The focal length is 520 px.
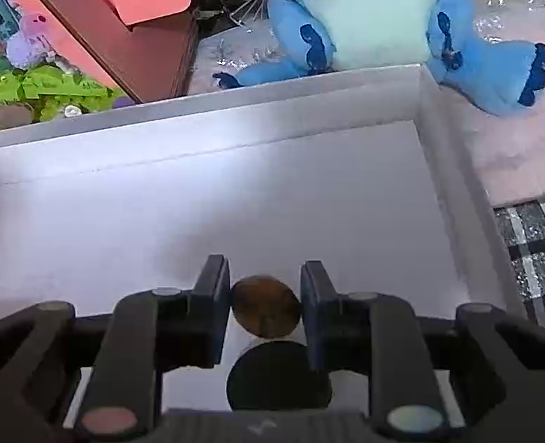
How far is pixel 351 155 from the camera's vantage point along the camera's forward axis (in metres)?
0.22

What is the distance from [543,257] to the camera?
17.6 centimetres

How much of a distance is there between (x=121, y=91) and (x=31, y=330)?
0.18m

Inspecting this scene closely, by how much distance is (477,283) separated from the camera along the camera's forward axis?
0.17 m

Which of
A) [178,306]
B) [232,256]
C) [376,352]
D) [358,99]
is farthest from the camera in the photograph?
[358,99]

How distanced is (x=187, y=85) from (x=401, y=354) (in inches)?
9.03

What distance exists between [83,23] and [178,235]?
105 mm

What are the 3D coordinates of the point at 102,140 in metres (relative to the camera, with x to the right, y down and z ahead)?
(-0.080, -0.037, 0.236)

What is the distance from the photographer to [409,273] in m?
0.18

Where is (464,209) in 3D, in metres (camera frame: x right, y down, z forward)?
(0.067, -0.003, 0.176)

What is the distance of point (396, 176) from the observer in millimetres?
211

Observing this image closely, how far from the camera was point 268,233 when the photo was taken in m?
0.21

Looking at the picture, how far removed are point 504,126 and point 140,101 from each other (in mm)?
172

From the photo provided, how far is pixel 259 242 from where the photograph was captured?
0.669 feet

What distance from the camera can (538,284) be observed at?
0.559ft

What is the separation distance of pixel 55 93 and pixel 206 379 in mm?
161

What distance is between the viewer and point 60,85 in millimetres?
240

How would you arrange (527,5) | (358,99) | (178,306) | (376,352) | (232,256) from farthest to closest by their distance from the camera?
(527,5)
(358,99)
(232,256)
(178,306)
(376,352)

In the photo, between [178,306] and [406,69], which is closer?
[178,306]

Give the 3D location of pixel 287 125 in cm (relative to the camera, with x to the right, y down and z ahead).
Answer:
(0.7, -4.3, 23.2)

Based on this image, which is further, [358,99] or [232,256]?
[358,99]

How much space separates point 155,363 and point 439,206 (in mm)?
150

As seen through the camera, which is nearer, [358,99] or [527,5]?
[358,99]
